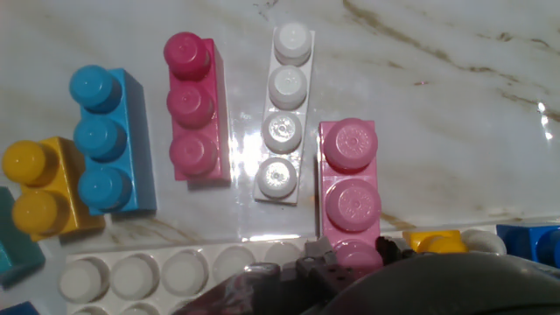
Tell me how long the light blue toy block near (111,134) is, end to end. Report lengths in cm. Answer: approximately 9.0 cm
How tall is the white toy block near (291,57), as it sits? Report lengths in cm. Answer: approximately 3.9 cm
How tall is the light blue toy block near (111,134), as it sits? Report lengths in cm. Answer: approximately 5.8 cm
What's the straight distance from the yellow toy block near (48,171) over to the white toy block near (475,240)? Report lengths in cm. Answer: approximately 27.1 cm
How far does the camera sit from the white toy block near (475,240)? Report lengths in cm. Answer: approximately 25.3 cm
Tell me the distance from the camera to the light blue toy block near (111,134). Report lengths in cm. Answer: approximately 24.2 cm
